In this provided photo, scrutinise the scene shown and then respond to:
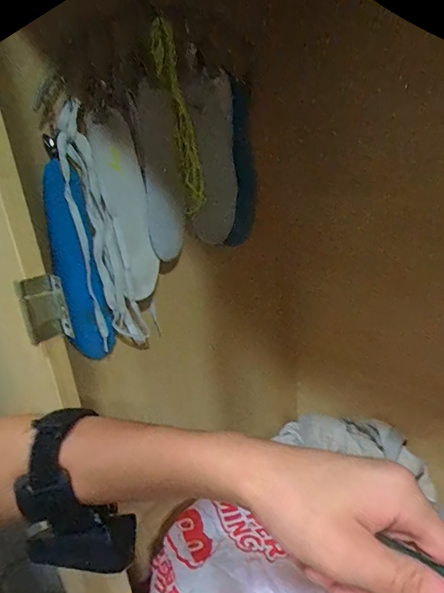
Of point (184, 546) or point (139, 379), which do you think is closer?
point (184, 546)

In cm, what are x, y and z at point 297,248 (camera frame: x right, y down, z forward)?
(15.5, -9.7, 85.8)

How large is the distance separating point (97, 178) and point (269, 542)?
1.900 ft

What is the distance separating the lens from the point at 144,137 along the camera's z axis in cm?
58.1

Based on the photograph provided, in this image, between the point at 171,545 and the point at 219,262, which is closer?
the point at 171,545

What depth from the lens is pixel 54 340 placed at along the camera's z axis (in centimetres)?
33.5

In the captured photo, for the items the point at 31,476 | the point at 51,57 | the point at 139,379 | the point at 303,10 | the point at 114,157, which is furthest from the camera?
the point at 139,379

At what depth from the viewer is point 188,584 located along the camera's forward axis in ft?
1.822

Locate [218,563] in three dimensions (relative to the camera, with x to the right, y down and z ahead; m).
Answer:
(-0.005, 0.377, 0.592)

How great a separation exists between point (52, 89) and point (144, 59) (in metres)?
0.138

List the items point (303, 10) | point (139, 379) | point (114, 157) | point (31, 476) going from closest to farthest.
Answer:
point (31, 476)
point (114, 157)
point (303, 10)
point (139, 379)

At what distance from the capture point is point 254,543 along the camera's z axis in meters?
0.629

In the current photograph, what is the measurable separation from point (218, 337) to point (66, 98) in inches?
21.30

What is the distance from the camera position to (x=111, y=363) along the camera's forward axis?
0.786 metres

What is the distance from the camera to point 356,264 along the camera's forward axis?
2.935 ft

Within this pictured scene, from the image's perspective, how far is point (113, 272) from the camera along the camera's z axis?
550mm

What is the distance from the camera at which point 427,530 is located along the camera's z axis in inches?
7.99

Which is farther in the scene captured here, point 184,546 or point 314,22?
point 314,22

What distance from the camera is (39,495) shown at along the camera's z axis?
25.7cm

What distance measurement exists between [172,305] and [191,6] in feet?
1.552

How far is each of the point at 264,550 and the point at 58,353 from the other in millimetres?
469

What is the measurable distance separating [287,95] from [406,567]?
2.342 feet

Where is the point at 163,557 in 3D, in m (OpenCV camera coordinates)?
(-0.081, 0.362, 0.582)
